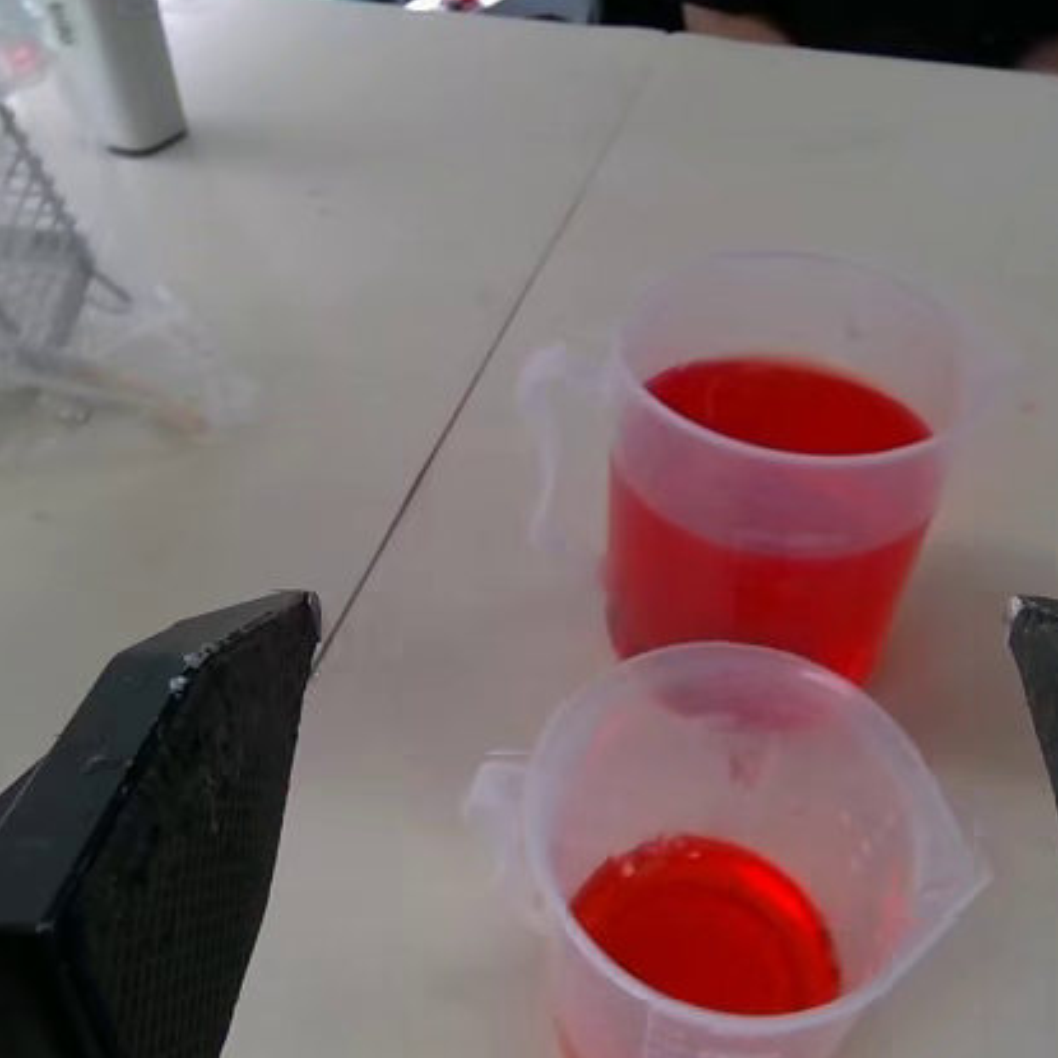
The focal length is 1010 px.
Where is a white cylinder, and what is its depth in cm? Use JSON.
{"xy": [110, 44], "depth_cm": 50.8}
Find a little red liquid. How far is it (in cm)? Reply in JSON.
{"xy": [699, 919], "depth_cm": 23.2}
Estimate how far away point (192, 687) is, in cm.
7.3
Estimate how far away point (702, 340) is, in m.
0.29
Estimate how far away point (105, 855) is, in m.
0.06
